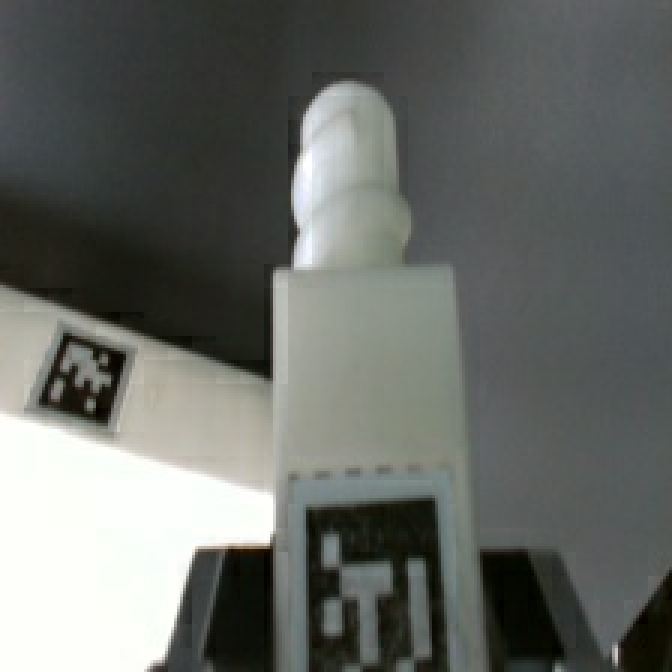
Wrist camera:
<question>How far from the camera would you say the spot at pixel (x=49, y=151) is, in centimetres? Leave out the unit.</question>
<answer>14.2</answer>
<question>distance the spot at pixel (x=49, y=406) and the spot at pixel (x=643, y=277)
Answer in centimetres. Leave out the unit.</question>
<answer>19.6</answer>
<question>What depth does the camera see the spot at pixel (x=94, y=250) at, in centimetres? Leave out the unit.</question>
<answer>15.5</answer>
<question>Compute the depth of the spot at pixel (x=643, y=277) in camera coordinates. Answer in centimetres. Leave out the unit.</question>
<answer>17.1</answer>
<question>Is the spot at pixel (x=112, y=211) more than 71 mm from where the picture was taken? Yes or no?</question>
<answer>yes</answer>
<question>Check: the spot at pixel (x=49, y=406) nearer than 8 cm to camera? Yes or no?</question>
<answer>no</answer>
